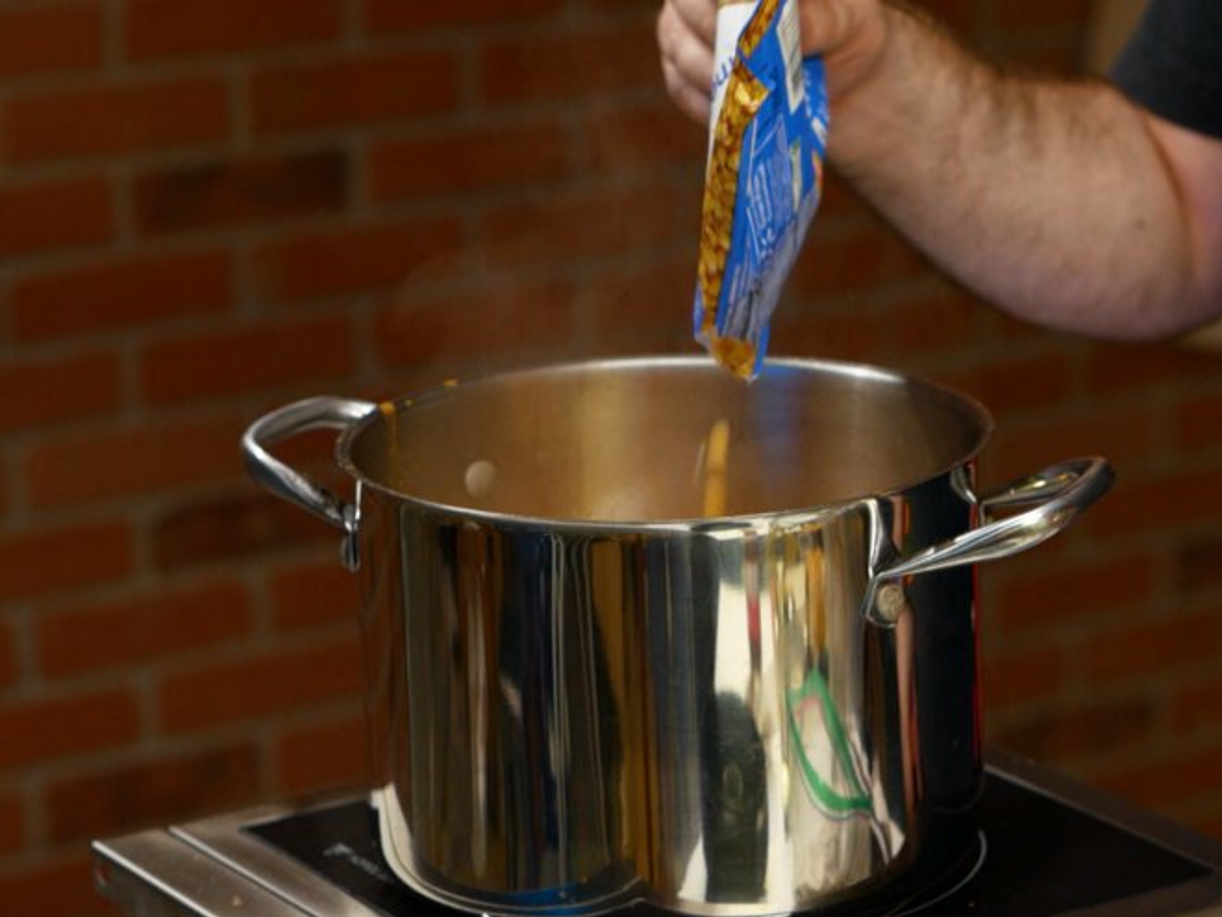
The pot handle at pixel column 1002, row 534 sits 4.6 ft from the camera.
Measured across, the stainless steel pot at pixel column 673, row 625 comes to 0.8 ft.
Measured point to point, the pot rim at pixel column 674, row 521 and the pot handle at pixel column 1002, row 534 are 0.4 ft apart.
